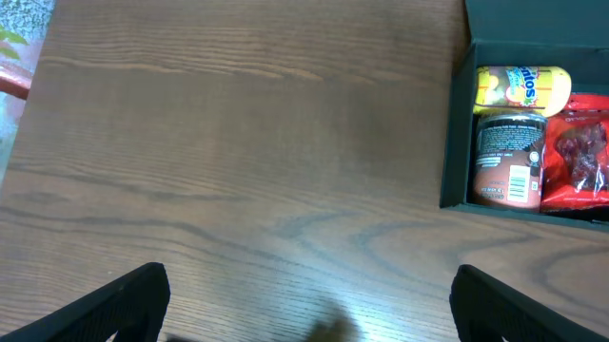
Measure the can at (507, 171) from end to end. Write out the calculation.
True size ~ 9.9 cm
Opposite edges: (505, 206), (512, 114)
Size in pixels = sqrt((512 - 505)**2 + (206 - 114)**2) = 92 px
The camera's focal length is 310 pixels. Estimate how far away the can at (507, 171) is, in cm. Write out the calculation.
Distance = focal length * true size / size in pixels = 310 * 9.9 / 92 = 33.4 cm
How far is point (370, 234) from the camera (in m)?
0.396
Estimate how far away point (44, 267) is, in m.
0.467
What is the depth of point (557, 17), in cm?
33.1
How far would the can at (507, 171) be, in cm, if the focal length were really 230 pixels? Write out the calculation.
Distance = focal length * true size / size in pixels = 230 * 9.9 / 92 = 24.8 cm
